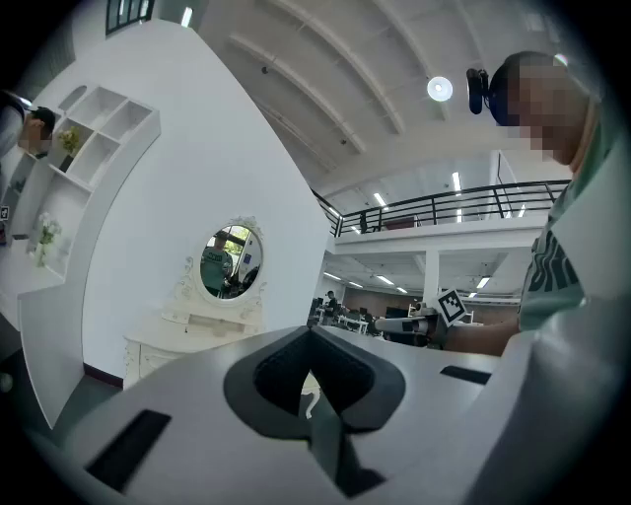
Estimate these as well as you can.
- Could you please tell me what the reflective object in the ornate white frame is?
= A mirror
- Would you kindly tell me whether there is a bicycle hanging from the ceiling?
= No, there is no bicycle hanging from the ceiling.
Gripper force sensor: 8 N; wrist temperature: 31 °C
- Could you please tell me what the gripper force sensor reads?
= The gripper force sensor reads 8 N.
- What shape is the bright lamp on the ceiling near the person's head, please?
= Round
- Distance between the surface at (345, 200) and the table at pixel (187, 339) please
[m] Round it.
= 6.0
